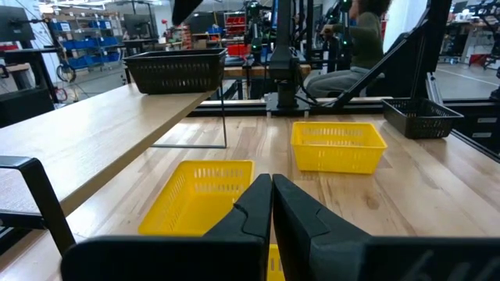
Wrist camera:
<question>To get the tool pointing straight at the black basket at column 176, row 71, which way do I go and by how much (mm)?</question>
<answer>left: 135, up: 23</answer>
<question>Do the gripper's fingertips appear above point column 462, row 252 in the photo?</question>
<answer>yes</answer>
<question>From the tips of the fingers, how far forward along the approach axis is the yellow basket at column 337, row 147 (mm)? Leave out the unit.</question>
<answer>308</answer>
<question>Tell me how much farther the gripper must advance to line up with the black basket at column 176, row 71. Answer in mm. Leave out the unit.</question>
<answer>332</answer>
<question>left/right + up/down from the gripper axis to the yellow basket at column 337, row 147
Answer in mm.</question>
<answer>right: 136, down: 100</answer>
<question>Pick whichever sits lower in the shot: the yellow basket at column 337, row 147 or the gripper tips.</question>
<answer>the gripper tips</answer>
